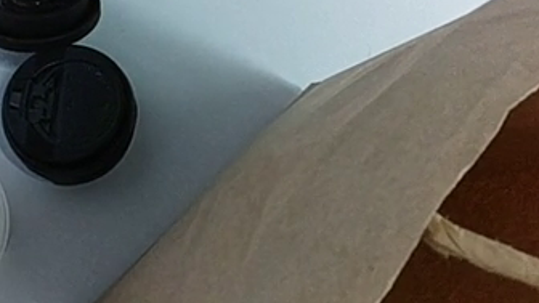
Q: Any idea how wide the black lid at (x=68, y=101) is?
(A) 8.8 cm
(B) 5.2 cm
A: A
Q: From the camera, how far is the black lid at (x=68, y=101)?
(A) 63.0 cm
(B) 34.4 cm
A: B
